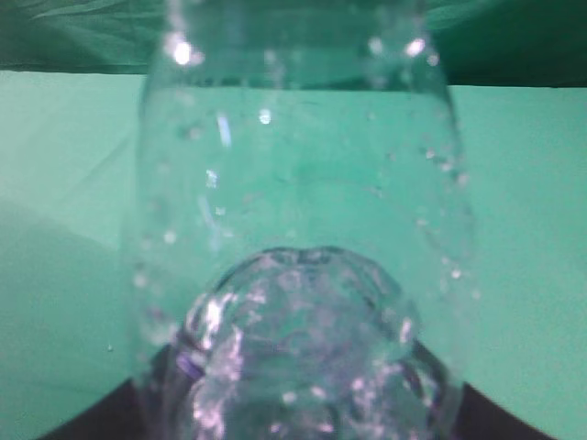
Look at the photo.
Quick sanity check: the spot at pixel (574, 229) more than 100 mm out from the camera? yes
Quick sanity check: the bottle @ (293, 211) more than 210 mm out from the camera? yes
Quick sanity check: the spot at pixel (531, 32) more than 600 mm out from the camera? no
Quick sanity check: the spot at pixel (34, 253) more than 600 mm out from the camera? no
